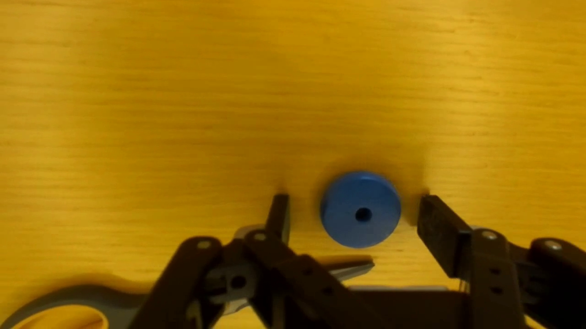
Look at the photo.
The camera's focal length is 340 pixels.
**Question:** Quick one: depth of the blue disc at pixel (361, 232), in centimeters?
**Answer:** ~16 centimeters

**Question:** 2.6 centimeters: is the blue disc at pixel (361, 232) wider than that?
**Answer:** Yes

